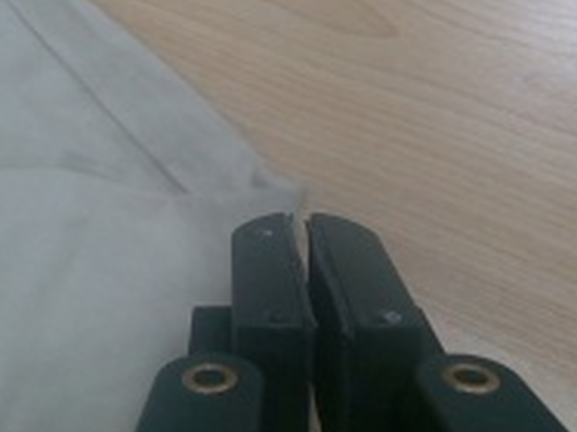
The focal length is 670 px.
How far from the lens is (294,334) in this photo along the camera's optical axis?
0.248 feet

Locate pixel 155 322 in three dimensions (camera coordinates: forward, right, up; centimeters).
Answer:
(9.4, -1.9, -1.5)

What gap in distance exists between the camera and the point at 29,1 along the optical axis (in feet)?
0.45

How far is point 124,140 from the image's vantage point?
113 mm

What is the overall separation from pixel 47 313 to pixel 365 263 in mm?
46

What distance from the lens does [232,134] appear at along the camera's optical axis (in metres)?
0.12

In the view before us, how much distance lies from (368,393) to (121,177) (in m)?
0.06

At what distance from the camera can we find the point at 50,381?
9.0 cm

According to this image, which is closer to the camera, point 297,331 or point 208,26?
point 297,331

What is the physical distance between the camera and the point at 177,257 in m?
0.10

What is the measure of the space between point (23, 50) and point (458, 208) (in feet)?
0.29

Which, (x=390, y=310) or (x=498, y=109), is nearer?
(x=390, y=310)

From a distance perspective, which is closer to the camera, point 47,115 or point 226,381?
point 226,381

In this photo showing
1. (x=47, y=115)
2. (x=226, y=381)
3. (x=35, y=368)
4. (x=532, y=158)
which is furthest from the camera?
(x=532, y=158)

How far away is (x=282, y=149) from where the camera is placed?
0.442 feet

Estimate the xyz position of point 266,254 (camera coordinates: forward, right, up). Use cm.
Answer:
(9.1, -0.3, -0.5)

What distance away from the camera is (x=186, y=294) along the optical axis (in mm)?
97

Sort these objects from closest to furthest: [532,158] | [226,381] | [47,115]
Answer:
[226,381]
[47,115]
[532,158]

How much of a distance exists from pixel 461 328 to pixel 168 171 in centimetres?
5.8

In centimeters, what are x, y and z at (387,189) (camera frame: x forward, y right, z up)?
(13.2, 1.9, 0.5)

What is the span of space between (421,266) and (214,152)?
44 mm

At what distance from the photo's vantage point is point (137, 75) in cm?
12.0
